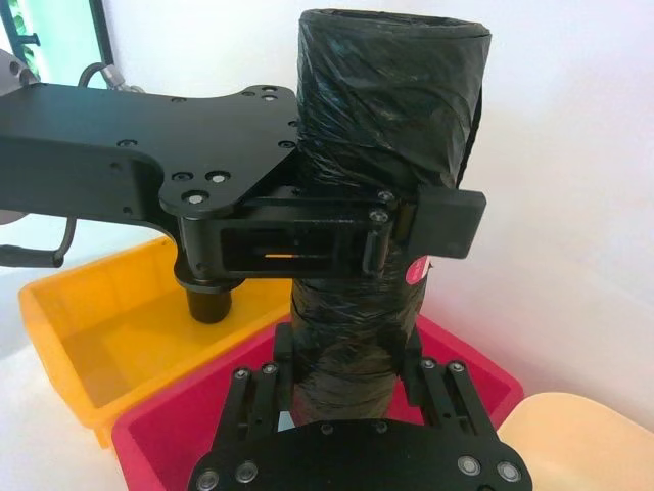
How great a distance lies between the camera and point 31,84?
0.138 m

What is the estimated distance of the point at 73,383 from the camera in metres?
0.280

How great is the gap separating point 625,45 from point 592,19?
0.025 metres

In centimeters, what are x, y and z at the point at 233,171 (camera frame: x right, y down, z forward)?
(-2.5, -1.9, 10.4)

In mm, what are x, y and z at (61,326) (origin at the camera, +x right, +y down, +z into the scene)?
(-257, 78, 383)

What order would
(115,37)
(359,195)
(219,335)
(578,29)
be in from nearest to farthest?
(359,195) → (578,29) → (219,335) → (115,37)

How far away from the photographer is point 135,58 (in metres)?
0.671

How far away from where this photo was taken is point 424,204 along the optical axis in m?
0.102

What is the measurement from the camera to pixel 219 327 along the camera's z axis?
421 millimetres

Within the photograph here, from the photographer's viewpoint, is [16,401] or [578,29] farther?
[16,401]

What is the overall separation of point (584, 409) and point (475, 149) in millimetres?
206

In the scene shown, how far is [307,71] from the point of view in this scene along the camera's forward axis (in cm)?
9.8

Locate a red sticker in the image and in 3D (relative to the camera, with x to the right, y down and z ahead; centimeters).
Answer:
(417, 269), at (2.7, 0.7, 12.2)

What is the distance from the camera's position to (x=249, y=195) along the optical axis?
0.326 ft

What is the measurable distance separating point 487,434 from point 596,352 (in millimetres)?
239

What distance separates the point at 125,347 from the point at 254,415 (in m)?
0.318

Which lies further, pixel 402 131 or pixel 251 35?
pixel 251 35

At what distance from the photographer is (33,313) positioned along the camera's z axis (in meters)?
0.331
